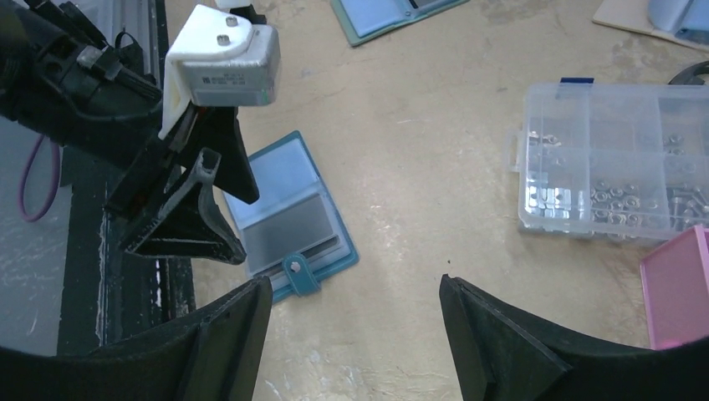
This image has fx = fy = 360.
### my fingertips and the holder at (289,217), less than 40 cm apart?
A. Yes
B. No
A.

